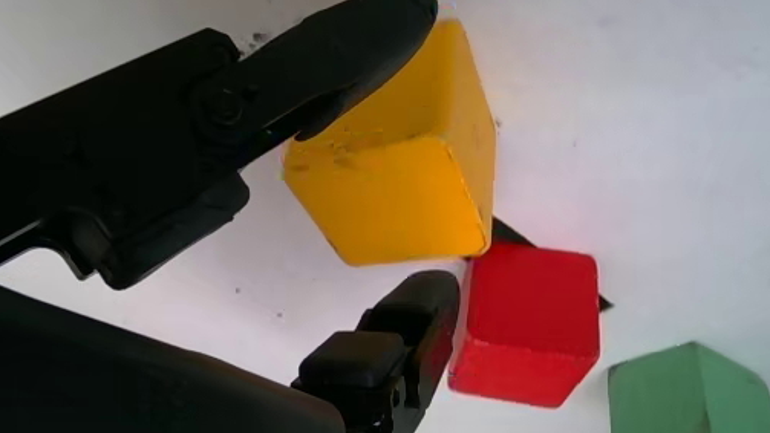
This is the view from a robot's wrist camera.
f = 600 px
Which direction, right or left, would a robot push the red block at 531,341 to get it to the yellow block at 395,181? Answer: left
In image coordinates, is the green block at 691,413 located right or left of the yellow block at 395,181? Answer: right
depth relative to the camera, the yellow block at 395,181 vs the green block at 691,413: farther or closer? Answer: closer
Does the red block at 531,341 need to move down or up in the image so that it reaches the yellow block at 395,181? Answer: up
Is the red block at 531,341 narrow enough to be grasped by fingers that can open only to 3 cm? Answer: no
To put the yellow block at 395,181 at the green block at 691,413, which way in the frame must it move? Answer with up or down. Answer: down
